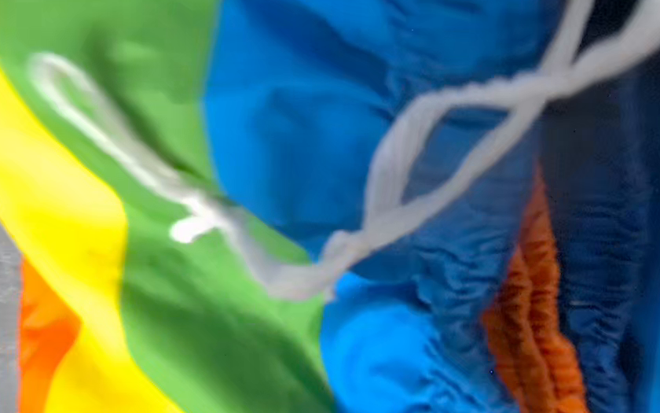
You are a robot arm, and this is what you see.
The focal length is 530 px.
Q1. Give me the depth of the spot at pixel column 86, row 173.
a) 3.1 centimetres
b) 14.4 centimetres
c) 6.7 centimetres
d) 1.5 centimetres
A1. b

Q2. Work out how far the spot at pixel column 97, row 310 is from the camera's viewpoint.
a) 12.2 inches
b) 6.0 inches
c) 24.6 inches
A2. b

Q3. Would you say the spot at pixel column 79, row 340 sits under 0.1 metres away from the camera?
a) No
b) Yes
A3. a

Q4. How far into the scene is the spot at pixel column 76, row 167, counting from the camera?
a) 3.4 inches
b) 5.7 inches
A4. b

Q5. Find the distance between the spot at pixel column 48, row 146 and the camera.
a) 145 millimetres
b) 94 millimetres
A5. a

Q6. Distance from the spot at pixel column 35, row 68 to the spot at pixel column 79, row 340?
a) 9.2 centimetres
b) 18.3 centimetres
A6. a

